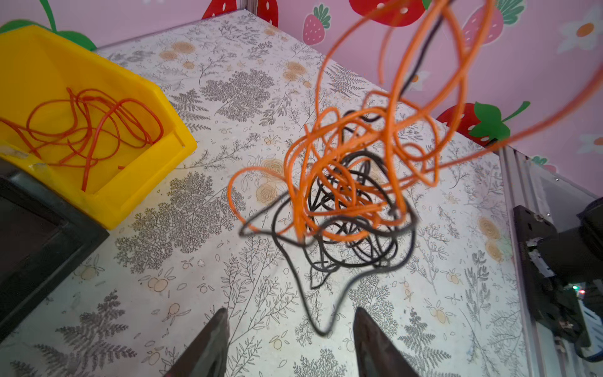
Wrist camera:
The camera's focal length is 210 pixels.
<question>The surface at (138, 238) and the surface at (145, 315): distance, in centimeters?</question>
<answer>roughly 6.9 cm</answer>
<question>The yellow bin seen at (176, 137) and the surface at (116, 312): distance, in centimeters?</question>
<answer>roughly 16.2 cm</answer>
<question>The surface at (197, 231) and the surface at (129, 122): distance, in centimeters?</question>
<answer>roughly 14.9 cm</answer>
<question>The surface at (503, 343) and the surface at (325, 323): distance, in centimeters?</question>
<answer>roughly 22.2 cm</answer>
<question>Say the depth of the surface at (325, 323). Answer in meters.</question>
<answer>That's 0.211 m.</answer>
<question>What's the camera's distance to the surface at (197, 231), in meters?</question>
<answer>Roughly 0.227 m.</answer>
